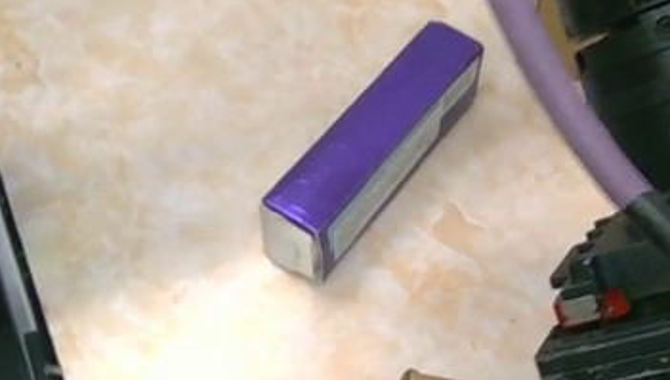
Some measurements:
**Question:** I need to know which of the spot at (380, 10) and the spot at (90, 168) is farther from the camera.
**Answer:** The spot at (380, 10)

**Question:** Compute the depth of the spot at (226, 342) in camera coordinates. (Unit: centimeters)
**Answer:** Approximately 45.9 centimeters

**Question:** Let me know the depth of the spot at (144, 20). (Unit: centimeters)
**Answer:** Approximately 60.7 centimeters

**Question:** Distance between the spot at (464, 102) and the spot at (380, 10) please
(Unit: centimeters)
**Answer:** Approximately 11.5 centimeters

**Question:** 100 centimeters — is the spot at (464, 102) closer than that to the camera? Reply YES or NO.
**Answer:** YES

**Question:** Quick check: how far is the spot at (600, 56) from the spot at (144, 20) (centimeters)?
**Answer:** Approximately 44.7 centimeters

**Question:** Depth comparison between the spot at (600, 56) and the spot at (478, 161): which is farther?
**Answer:** The spot at (478, 161)

